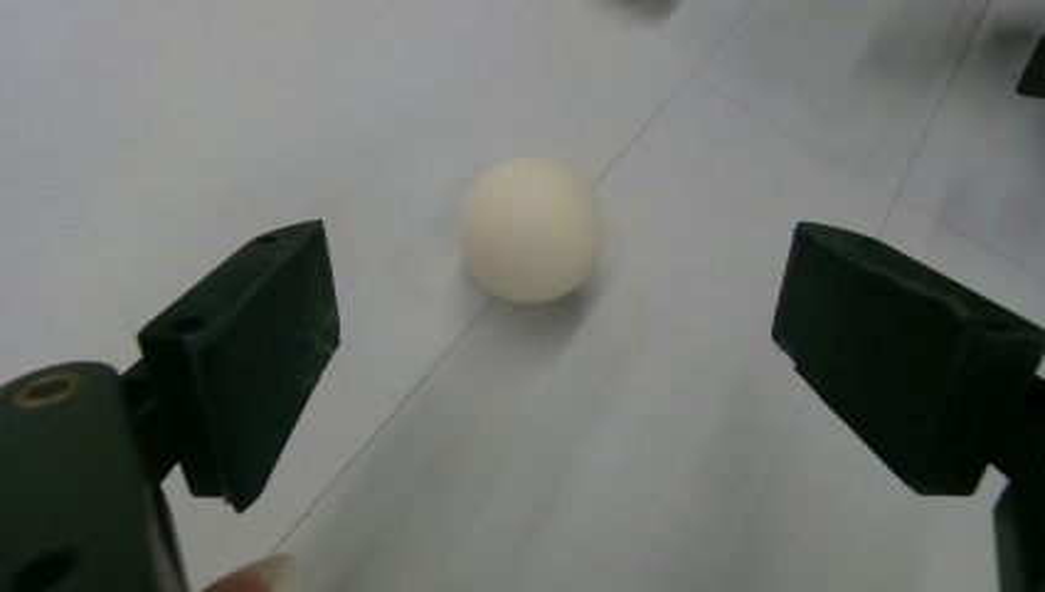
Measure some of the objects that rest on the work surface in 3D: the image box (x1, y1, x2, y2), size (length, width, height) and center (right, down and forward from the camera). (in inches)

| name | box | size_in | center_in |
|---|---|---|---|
| white ball | [461, 158, 601, 303] | [1.4, 1.1, 1.5] | [0.1, -0.5, 5.8] |

